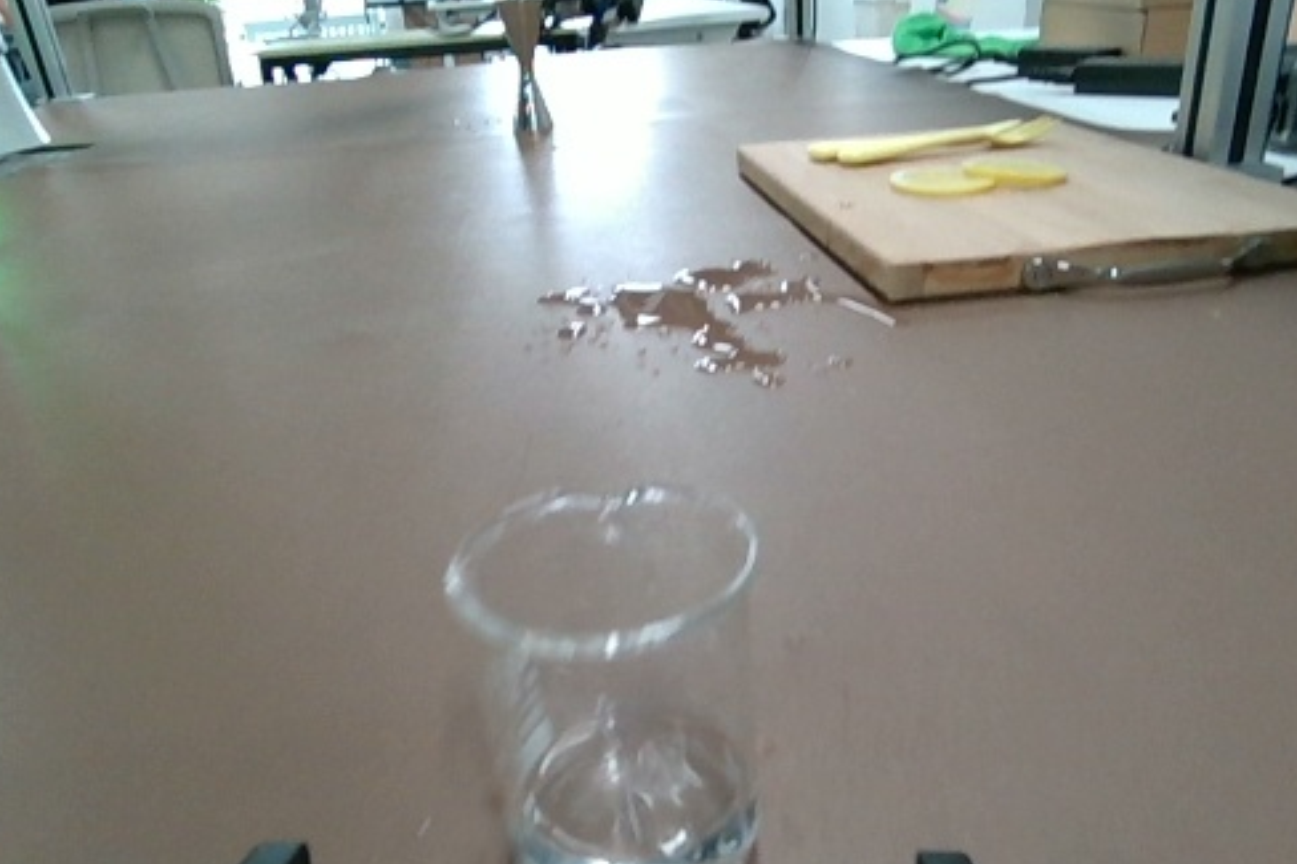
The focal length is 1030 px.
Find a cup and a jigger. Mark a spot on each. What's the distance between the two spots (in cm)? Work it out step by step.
Cup: pixel (604, 604), depth ≈ 25.6 cm
Jigger: pixel (519, 14), depth ≈ 84.7 cm
Gap across the image ≈ 44.2 cm
Depth gap = 84.7 − 25.6 = 59.1 cm
Total distance = √(gap across the image² + depth gap²) = √(44.2² + 59.1²) = 73.8 cm
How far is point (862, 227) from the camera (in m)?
0.498
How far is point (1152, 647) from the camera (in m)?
0.227
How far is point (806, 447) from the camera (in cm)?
32.7
